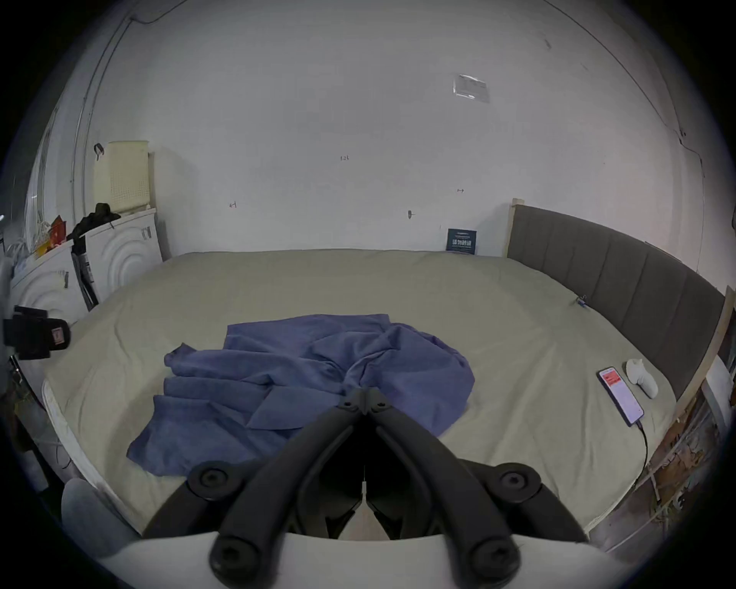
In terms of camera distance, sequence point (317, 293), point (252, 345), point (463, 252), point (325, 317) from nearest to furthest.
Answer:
1. point (252, 345)
2. point (325, 317)
3. point (317, 293)
4. point (463, 252)

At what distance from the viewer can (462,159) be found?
3.033 feet

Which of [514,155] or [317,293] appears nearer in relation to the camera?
[317,293]

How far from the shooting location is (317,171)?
95.5cm

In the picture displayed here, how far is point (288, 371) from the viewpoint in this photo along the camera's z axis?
309 millimetres

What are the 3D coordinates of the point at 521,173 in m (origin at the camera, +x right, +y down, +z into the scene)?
(0.895, -0.710, 0.928)

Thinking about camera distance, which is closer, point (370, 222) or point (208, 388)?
point (208, 388)

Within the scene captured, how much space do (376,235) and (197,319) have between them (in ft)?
2.956

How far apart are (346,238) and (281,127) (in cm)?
70.7

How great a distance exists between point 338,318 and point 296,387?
204 mm

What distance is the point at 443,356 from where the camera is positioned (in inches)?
12.67

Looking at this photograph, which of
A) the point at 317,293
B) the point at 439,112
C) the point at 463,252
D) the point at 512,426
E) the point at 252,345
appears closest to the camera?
the point at 512,426

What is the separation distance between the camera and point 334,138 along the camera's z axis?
88.1 centimetres

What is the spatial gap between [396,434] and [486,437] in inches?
10.25

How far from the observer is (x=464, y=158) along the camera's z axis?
0.920 meters

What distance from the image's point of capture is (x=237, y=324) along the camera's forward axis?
16.88 inches

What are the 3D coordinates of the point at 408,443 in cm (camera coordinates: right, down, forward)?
(1.4, 5.1, 6.2)

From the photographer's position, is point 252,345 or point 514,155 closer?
point 252,345

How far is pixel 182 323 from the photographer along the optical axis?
422mm

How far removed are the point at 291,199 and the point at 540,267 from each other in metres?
1.245

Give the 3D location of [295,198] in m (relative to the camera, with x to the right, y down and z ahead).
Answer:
(-0.372, -0.495, 1.011)

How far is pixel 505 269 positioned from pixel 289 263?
91.6 cm

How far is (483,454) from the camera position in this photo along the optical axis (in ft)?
0.671
